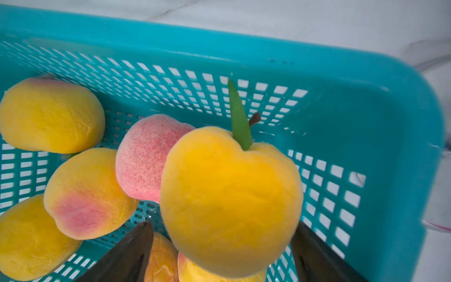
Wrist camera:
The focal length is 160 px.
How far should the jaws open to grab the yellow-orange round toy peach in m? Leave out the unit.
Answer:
0.071
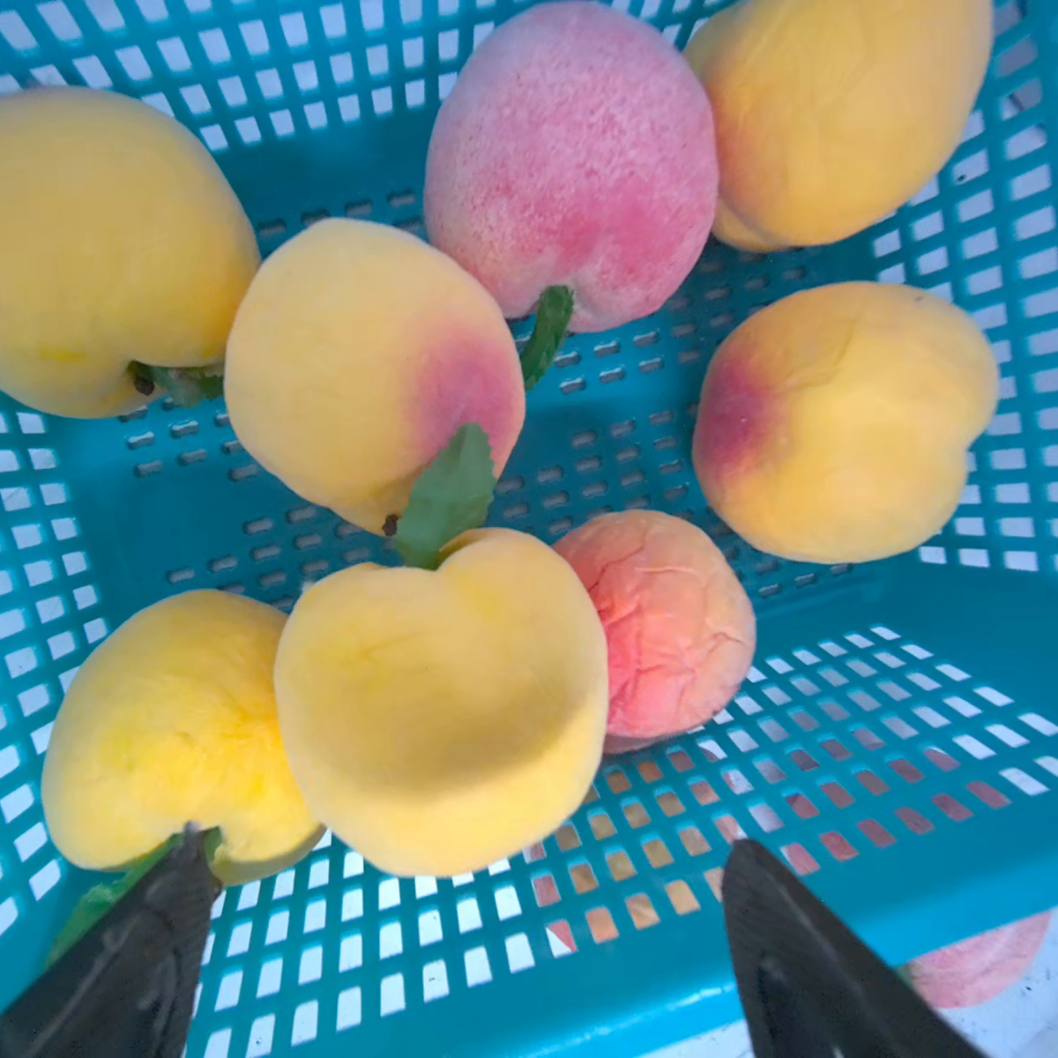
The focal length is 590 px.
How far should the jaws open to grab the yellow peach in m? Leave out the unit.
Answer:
0.069
